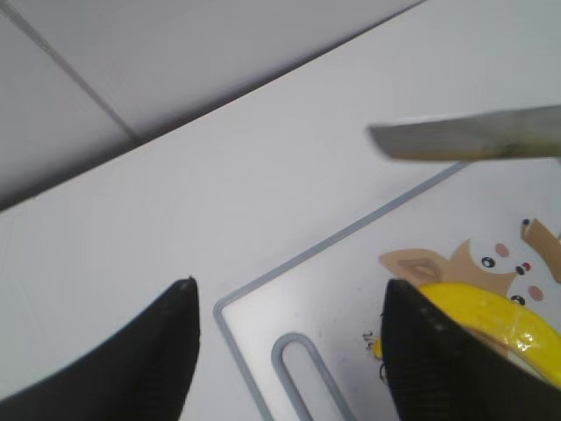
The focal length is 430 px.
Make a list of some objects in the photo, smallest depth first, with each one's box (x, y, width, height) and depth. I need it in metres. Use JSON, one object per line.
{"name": "yellow banana", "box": [419, 282, 142, 106], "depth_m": 0.339}
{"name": "white cutting board", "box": [221, 160, 340, 261], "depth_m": 0.388}

